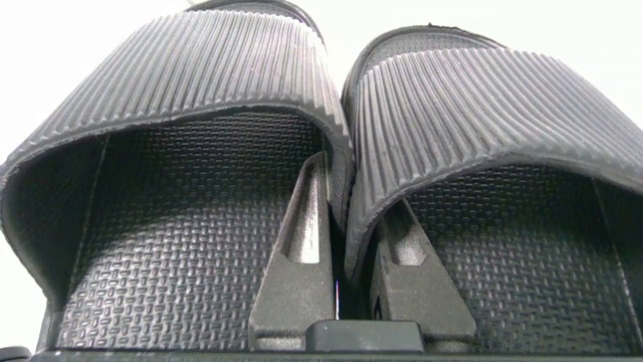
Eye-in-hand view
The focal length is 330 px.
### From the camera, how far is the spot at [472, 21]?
426 mm

